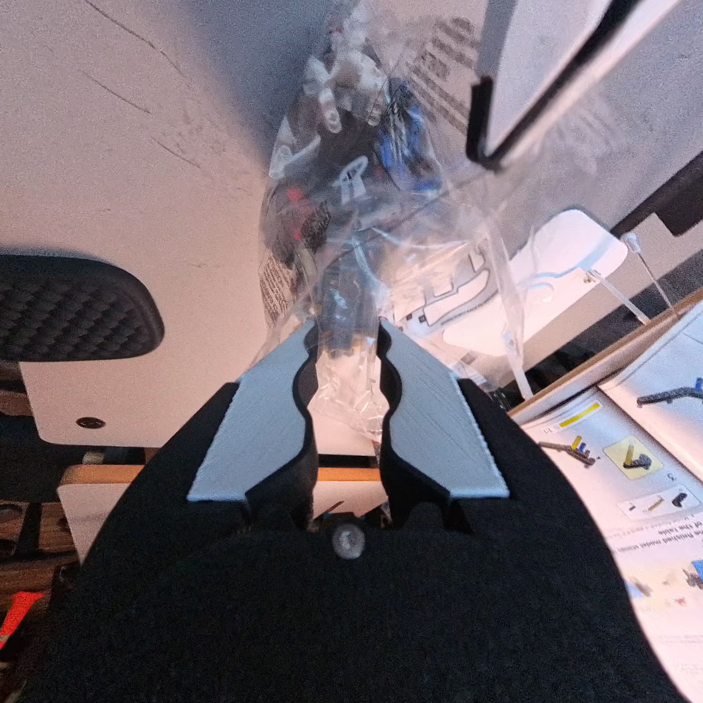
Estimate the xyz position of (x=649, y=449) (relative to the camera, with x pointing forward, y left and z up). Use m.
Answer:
(0.269, -0.271, -0.090)

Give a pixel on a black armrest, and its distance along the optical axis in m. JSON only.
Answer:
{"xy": [68, 308], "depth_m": 0.286}

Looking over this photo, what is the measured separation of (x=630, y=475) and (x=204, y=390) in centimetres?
51.8

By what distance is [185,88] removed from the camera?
0.666ft

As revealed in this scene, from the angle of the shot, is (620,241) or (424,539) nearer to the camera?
(424,539)

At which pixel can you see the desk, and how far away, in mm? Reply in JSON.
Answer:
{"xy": [114, 152], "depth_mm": 221}

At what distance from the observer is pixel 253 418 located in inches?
3.19

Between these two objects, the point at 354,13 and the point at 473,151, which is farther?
the point at 354,13

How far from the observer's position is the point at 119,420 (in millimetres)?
463

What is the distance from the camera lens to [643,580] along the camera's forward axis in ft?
0.970

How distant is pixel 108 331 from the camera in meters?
0.315

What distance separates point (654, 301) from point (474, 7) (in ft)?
7.285

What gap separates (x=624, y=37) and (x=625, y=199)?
39.9 cm

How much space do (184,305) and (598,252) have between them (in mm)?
516

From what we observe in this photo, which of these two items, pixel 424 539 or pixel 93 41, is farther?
pixel 93 41

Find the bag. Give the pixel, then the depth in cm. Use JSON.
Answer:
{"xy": [365, 182], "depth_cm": 12.8}

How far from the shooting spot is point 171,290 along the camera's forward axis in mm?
315

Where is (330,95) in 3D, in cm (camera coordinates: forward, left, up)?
(15.1, 1.1, 13.1)

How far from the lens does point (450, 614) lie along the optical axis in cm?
4.3

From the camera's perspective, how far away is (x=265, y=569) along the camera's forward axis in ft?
0.158
